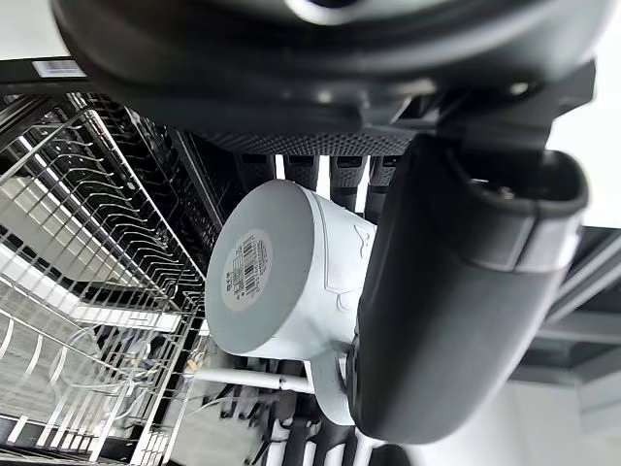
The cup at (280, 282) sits 100 millimeters from the camera.
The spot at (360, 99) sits 47 millimeters from the camera.
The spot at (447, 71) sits 44 millimeters from the camera.
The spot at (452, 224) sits 45 millimeters from the camera.
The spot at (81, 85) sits 291 millimeters from the camera.
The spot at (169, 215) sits 450 millimeters from the camera.
